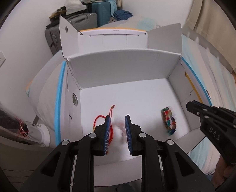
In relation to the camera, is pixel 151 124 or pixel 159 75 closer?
pixel 151 124

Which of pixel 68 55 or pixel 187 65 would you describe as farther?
pixel 187 65

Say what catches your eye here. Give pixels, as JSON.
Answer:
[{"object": "red cord bracelet", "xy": [102, 119]}]

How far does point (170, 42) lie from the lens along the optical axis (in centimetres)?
24.9

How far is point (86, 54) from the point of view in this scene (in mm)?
174

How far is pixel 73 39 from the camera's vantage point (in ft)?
0.782

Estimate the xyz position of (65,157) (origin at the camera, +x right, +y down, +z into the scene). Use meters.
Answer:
(-0.037, 0.044, 0.047)

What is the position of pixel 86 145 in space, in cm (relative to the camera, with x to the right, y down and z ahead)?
(-2.5, 3.8, 6.2)

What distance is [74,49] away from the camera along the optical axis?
24.5 centimetres

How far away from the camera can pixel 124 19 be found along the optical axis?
0.747m

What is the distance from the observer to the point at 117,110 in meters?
0.242

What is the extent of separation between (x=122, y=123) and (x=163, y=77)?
0.232m

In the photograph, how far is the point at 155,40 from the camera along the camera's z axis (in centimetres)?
32.8

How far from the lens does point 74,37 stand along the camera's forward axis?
261mm

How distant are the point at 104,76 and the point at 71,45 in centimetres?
14.4

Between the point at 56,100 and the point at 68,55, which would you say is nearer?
the point at 56,100

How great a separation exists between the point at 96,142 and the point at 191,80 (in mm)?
288

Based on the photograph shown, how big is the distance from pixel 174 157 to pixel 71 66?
23.6 centimetres
